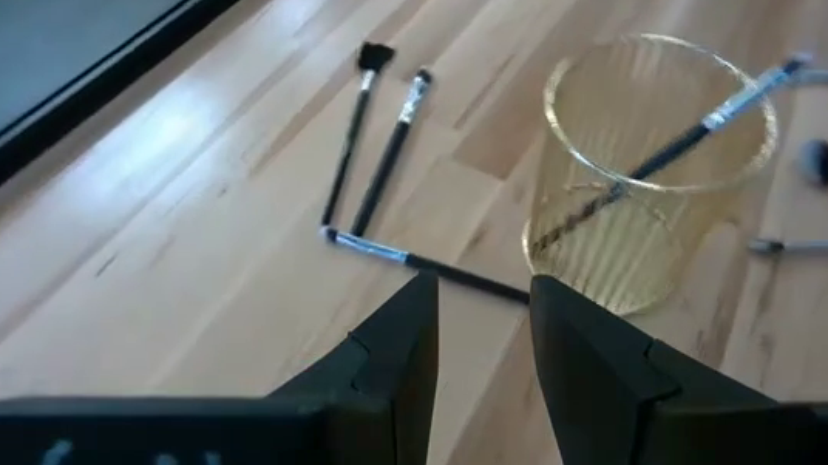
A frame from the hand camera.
If something were placed exactly halfway between the small thin brush at (339, 238) and the longer dark brush at (688, 138), would it appear to the right of the small thin brush at (339, 238)?
Answer:
Yes
With the picture turned half a revolution, where would the gripper lie relative to the longer dark brush at (688, 138), left or right?
Answer:
Right
